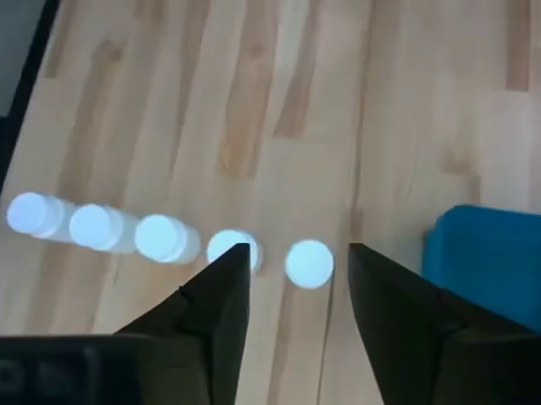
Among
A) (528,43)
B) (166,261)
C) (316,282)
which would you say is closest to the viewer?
(316,282)

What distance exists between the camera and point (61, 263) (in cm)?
37.8

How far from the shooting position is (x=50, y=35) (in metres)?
0.440

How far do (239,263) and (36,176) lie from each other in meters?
0.401

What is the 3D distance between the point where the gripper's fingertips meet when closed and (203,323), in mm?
51

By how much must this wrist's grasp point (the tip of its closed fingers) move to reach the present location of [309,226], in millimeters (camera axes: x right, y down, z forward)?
(27, 6, 255)

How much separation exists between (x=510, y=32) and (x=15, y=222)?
52.5 cm

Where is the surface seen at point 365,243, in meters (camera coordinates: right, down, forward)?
(0.093, 0.040, 0.357)

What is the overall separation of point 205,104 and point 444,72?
259mm

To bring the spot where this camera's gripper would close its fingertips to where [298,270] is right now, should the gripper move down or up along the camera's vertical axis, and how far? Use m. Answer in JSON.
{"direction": "down", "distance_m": 0.035}

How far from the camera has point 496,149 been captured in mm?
364

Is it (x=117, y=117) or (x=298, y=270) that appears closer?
(x=298, y=270)

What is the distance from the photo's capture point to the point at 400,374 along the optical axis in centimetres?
7.2

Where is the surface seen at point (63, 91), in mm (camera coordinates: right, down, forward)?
(-239, -129, 421)

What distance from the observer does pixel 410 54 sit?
0.394 metres

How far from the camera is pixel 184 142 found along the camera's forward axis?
395 millimetres

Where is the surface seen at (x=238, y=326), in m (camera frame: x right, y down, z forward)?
(-0.008, 0.029, 0.087)

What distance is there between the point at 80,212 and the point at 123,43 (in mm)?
228

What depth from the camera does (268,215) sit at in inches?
14.58

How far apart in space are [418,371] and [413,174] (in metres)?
0.328

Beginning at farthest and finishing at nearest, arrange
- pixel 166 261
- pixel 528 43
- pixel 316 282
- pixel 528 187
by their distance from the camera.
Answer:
pixel 528 43, pixel 528 187, pixel 166 261, pixel 316 282

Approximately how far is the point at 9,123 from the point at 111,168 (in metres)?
0.141

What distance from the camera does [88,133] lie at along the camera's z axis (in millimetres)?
407

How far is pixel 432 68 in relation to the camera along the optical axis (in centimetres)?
38.8

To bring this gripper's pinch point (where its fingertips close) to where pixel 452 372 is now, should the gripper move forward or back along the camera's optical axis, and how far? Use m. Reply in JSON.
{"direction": "back", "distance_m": 0.054}

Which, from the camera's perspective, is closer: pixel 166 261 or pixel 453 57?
pixel 166 261
